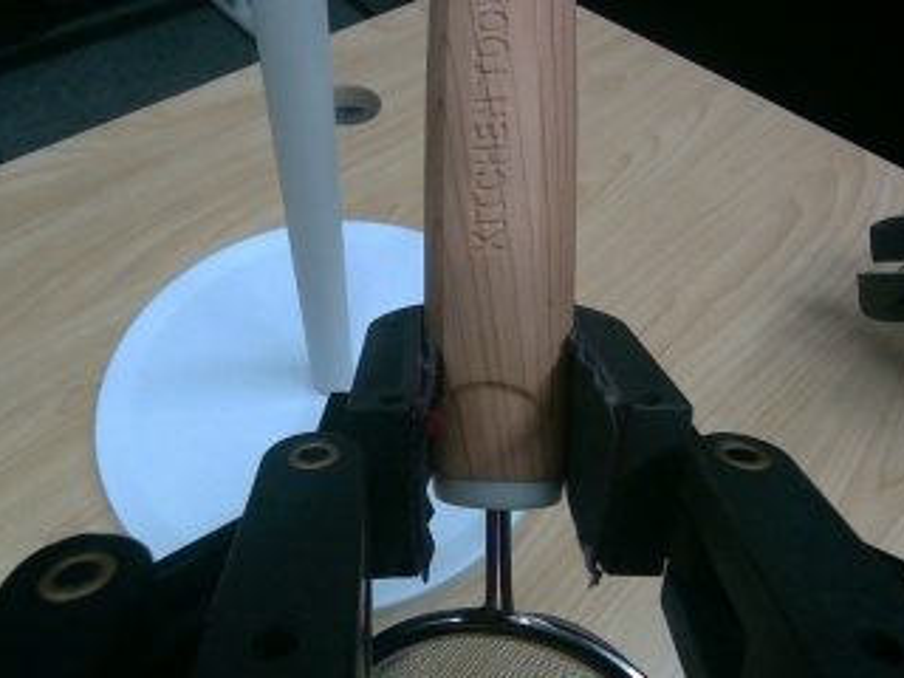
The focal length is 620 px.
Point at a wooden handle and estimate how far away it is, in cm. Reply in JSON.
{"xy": [504, 43], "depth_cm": 9.3}
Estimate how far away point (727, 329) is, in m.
0.33
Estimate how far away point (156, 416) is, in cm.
27.2
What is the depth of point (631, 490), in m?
0.08
